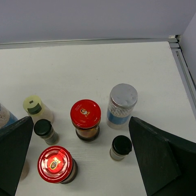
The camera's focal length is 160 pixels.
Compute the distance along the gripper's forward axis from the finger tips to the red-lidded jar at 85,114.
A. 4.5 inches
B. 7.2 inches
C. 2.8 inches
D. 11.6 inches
A.
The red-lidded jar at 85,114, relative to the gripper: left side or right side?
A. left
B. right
B.
